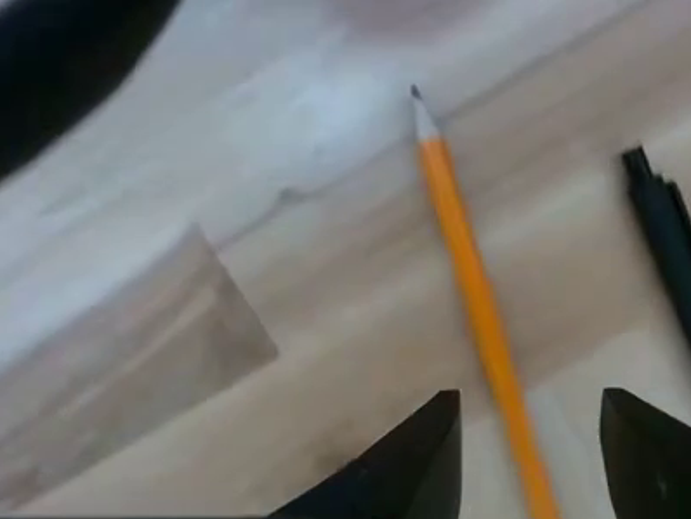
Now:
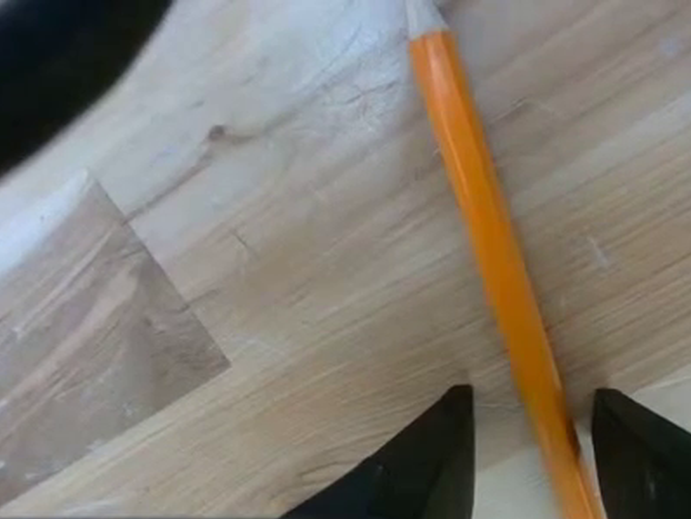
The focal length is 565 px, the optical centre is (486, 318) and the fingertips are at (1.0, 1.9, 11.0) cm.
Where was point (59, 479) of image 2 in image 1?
[136, 448]
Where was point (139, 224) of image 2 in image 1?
[223, 254]
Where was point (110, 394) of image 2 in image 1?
[185, 378]
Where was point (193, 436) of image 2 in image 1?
[247, 410]
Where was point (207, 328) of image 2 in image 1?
[265, 328]
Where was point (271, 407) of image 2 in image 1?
[308, 386]
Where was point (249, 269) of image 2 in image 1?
[299, 286]
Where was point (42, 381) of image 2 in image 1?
[134, 368]
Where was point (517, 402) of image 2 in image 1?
[485, 385]
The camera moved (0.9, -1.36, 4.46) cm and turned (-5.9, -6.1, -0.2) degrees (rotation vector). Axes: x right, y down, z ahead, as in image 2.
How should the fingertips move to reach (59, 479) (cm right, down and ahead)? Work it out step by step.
Match in image 1: (136, 448)
Lens distortion: small
Corrected for the turn = (136, 448) rotated by (5.9, 6.1, 0.2) degrees = (219, 381)
Shift in x = 219 − 59 = 160 px
Pixels from centre = 219 − 486 = -267 px
Depth = (focal length × move right − pixels from centre × move ahead) / shift = (565 × 0.9 − (-267) × 4.46) / 160 = (508.5 − (-1190.82)) / 160 = 1699.32 / 160 = 10.6 cm
Right of the camera = (x − centre x) × depth / focal length = (59 − 486) × 10.6 / 565 = -8.0 cm
Down from the camera = (y − centre y) × depth / focal length = (479 − 318) × 10.6 / 565 = 3.0 cm
Offset = (right, down, depth) − fingertips = (-8.0, 3.0, 10.6) − (1.0, 1.9, 11.0) = (-9.0, 1.1, -0.4) cm
Between the fingers? no
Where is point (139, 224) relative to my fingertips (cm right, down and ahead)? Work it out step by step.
Match in image 1: (223, 254)
Lens distortion: small
Corrected for the turn = (223, 254) rotated by (5.9, 6.1, 0.2) degrees = (290, 197)
Shift in x = 290 − 139 = 151 px
Pixels from centre = 290 − 486 = -196 px
Depth = (focal length × move right − pixels from centre × move ahead) / shift = (565 × 0.9 − (-196) × 4.46) / 151 = (508.5 − (-874.16)) / 151 = 1382.66 / 151 = 9.2 cm
Right of the camera = (x − centre x) × depth / focal length = (139 − 486) × 9.2 / 565 = -5.7 cm
Down from the camera = (y − centre y) × depth / focal length = (224 − 318) × 9.2 / 565 = -1.5 cm
Offset = (right, down, depth) − fingertips = (-5.7, -1.5, 9.2) − (1.0, 1.9, 11.0) = (-6.7, -3.4, -1.8) cm
Between the fingers? no
